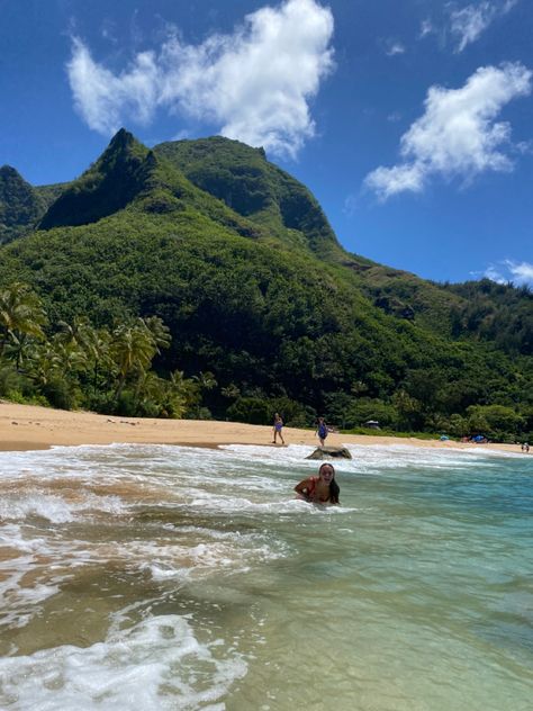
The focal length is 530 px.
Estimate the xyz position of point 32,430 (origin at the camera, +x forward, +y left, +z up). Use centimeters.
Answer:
(2288, 1016, -324)

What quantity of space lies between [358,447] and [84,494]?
2948 cm

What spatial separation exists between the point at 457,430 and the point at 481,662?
73.6 m

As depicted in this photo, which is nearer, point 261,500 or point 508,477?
point 261,500

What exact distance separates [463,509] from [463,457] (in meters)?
27.5

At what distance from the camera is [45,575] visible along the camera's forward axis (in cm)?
536

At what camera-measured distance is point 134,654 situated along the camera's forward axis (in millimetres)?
3881

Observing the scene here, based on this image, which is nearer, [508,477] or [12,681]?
[12,681]

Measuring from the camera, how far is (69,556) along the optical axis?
6.09 m

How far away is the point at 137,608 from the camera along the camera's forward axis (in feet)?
15.4

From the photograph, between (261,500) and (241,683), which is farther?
(261,500)

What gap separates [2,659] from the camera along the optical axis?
3617 mm

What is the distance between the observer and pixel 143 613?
4.59m

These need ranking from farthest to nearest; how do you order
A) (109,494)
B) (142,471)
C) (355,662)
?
(142,471) → (109,494) → (355,662)

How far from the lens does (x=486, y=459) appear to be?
3750cm

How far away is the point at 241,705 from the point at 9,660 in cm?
164

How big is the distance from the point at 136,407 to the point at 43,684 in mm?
46041

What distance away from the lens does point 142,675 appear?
11.9 ft

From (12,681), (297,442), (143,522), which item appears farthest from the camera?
(297,442)

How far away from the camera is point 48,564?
5738 mm

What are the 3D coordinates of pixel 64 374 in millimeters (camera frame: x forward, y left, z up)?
(45125, 17259, -1586)

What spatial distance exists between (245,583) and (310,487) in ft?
17.8

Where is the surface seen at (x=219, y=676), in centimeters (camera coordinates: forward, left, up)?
(363, 32, -221)
